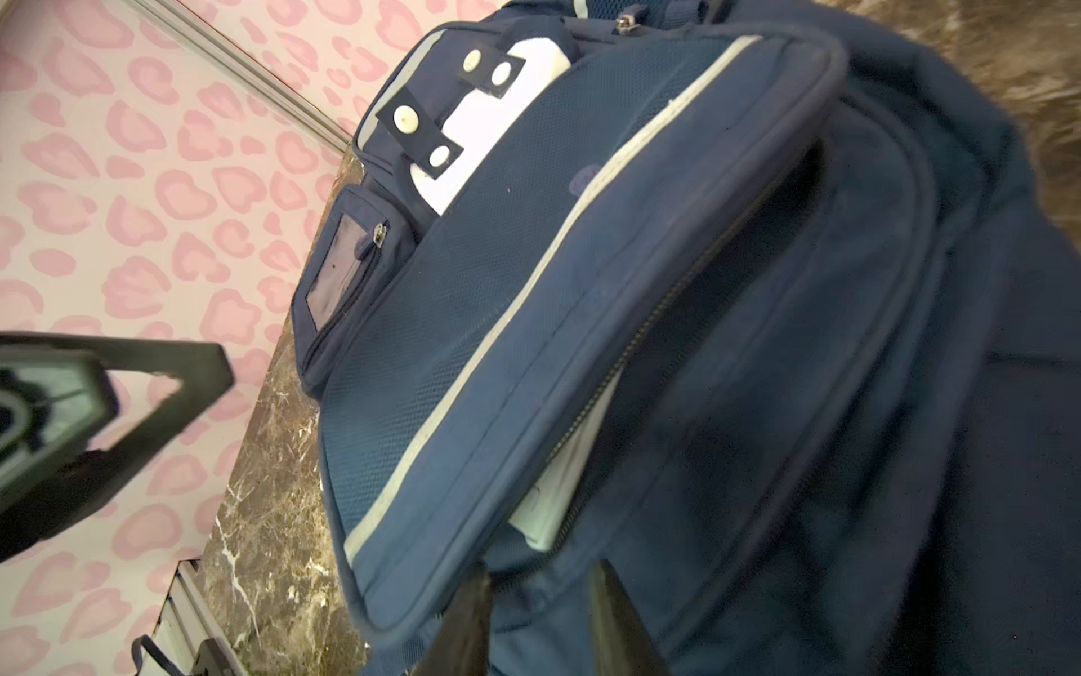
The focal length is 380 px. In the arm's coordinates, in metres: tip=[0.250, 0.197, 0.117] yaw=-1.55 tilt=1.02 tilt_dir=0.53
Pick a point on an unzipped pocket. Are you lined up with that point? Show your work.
Unzipped pocket: at (731, 328)
Spot straight below the gripper: (620, 538)
Error right in the image ≈ 0.045 m
Error up in the image ≈ 0.062 m
Image right, in the arm's axes = (cos(yaw), sin(yaw)) = (cos(-1.55), sin(-1.55)) = (0.021, -1.000)
Image up, in the arm's axes = (-sin(yaw), cos(yaw)) = (1.000, 0.021)
Move = error right * image right + error up * image up = 0.045 * (0.021, -1.000) + 0.062 * (1.000, 0.021) = (0.063, -0.044) m
Goal = tip + move = (0.250, 0.197) + (0.063, -0.044) = (0.313, 0.153) m
Length of the move = sqrt(0.063^2 + (-0.044)^2) = 0.077 m
Lined up (within 0.02 m)? 0.077 >= 0.02, so no
